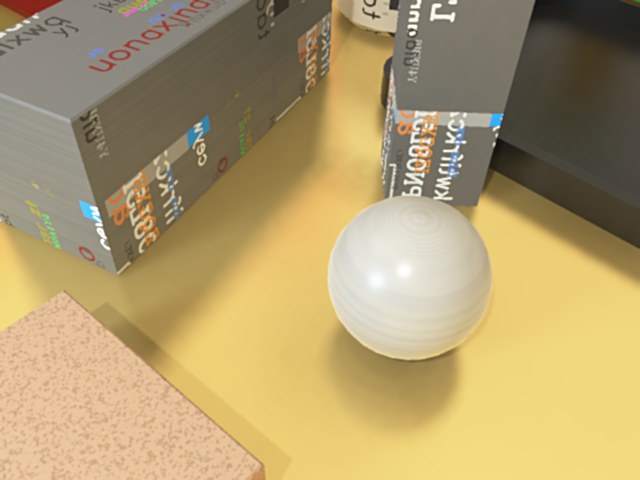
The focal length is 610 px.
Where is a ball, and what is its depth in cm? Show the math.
Pixel: (410, 277)
Opposite edges: (352, 219), (468, 335)
Apparent size = sqrt((468 - 352)^2 + (335 - 219)^2) = 164 px
Real size: about 5.4 cm
Distance from the camera = focal length * real size / apparent size = 610 * 5.4 / 164 = 20.1 cm
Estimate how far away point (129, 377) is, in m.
0.18
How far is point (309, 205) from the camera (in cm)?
28.2
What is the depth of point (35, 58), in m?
0.22
